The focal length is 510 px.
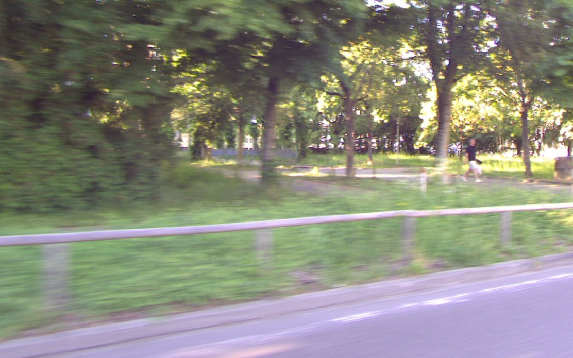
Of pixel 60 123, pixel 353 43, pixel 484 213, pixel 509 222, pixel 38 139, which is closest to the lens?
pixel 484 213

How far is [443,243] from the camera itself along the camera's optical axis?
687 centimetres

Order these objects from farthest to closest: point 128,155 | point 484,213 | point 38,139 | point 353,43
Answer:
point 353,43 → point 128,155 → point 38,139 → point 484,213

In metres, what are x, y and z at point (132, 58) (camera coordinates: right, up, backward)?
(-2.97, 2.26, -9.88)

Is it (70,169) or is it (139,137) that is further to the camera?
(139,137)

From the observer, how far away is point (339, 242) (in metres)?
7.17

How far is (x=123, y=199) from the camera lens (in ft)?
35.2

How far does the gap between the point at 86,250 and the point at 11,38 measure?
573 cm

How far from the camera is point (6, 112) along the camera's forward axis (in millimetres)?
9652

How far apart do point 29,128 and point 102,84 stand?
226 centimetres

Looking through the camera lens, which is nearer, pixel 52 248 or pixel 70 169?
pixel 52 248

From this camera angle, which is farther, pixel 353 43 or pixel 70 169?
pixel 353 43

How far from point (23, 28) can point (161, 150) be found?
14.1 ft

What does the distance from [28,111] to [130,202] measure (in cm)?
270

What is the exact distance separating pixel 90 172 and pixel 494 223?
7590mm

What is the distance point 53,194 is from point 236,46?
4.45 metres

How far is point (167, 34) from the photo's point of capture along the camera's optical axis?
8529 millimetres

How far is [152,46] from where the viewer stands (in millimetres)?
8437

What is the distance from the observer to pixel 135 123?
10.8 meters

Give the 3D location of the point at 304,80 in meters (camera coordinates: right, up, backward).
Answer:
(0.43, 2.26, -12.00)

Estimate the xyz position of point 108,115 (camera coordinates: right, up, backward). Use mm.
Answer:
(-4190, 1452, -12131)

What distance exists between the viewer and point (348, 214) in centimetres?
823

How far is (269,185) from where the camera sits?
12.8 metres
